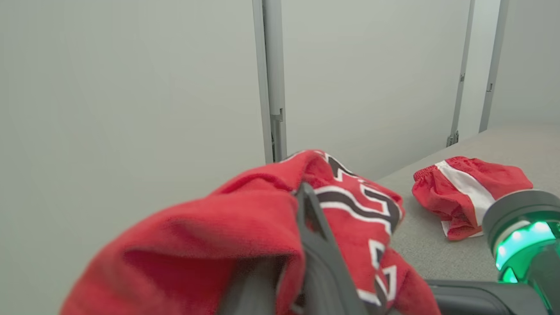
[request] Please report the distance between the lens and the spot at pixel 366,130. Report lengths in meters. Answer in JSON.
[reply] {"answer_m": 1.057}
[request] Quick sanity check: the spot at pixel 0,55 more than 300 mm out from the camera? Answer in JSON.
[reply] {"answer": true}
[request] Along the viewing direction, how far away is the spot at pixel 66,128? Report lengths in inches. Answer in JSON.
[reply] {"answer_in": 20.9}
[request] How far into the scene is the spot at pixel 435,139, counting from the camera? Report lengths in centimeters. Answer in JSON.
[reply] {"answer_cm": 139.5}
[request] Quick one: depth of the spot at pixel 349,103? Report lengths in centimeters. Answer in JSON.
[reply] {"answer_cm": 96.7}
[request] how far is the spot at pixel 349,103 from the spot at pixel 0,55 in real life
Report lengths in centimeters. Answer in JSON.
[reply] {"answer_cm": 79.9}
